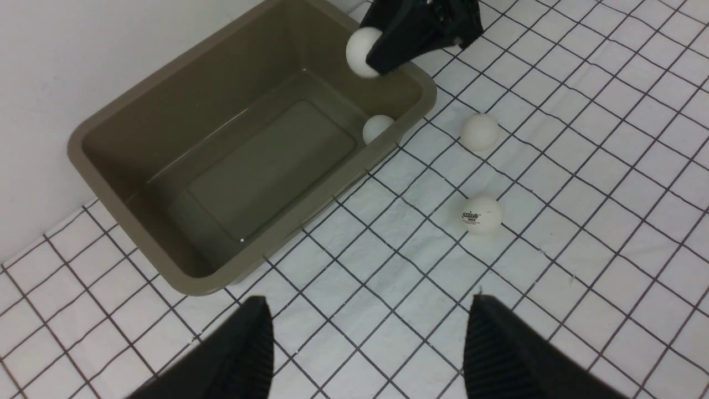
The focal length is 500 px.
Camera-to-spot at (562, 326) range (mm)? A rough figure will do. Just the number. 457
dist the spot at (339, 84) to the plain ball @ (479, 132) (mm)? A rough figure will do. Just the number. 174
Report the depth value at the plain ball @ (479, 132). Give it in mm. A rough figure will do. Just the number. 543
Tell me the distance from the camera to the logo-marked ball @ (480, 213). Give it in mm. A rough figure will do. Just the number. 474
